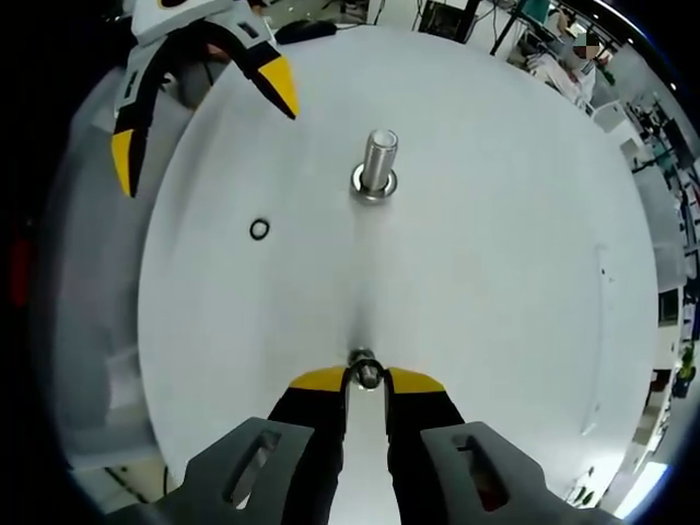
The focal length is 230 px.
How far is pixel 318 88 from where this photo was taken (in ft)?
0.684

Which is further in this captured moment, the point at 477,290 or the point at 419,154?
the point at 419,154

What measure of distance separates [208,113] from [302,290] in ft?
0.849

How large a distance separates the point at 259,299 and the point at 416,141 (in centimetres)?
20.1

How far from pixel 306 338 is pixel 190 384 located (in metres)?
0.121

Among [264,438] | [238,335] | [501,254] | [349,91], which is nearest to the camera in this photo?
[264,438]

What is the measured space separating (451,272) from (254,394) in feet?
0.606

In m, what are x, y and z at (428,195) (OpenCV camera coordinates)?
(0.061, -0.063, 0.188)

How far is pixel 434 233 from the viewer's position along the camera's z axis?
0.596ft

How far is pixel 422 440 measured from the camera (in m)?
0.052

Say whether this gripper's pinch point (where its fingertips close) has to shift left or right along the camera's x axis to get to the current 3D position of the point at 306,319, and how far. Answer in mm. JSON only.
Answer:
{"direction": "left", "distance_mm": 41}

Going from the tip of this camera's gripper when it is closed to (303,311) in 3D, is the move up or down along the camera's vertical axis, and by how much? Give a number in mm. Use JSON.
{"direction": "up", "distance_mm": 30}

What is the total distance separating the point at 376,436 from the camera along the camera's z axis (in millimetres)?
149

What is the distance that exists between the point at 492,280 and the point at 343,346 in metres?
0.136

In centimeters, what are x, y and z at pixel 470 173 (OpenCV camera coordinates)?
(11.2, -9.4, 19.7)

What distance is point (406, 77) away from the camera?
0.222 metres

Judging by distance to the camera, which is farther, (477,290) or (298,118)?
(298,118)

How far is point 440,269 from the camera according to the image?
176mm

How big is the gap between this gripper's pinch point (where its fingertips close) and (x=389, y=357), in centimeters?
4.2

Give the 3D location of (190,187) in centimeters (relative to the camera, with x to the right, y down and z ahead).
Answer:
(-16.6, -8.0, 17.8)

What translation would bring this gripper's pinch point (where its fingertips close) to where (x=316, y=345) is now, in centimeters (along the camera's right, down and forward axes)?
(-3.4, -0.6, 3.5)

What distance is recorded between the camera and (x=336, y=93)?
0.208 meters

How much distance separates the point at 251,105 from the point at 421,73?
0.228 metres

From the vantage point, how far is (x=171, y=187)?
17.7cm

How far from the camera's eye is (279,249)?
172 mm

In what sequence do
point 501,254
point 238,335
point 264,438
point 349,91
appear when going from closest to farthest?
point 264,438, point 238,335, point 501,254, point 349,91

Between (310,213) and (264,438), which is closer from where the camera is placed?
(264,438)
